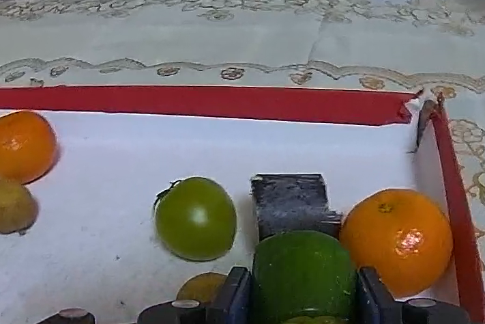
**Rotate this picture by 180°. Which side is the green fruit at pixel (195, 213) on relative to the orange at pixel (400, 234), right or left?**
Right.

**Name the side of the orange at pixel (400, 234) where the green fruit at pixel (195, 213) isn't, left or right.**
Right.

